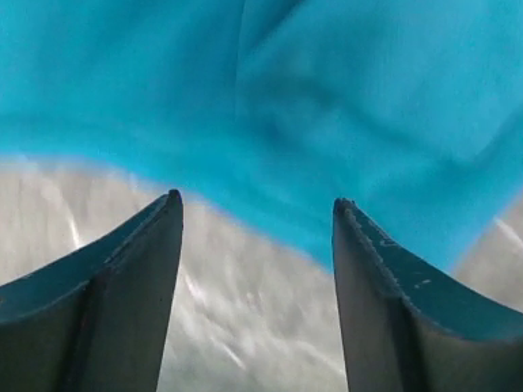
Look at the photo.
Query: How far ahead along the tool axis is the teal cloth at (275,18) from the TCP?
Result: About 5.6 centimetres
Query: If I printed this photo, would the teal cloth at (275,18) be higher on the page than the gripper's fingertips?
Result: Yes
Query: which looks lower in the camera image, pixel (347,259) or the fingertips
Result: Pixel (347,259)
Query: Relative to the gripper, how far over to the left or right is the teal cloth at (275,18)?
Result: Right: 0.4 centimetres
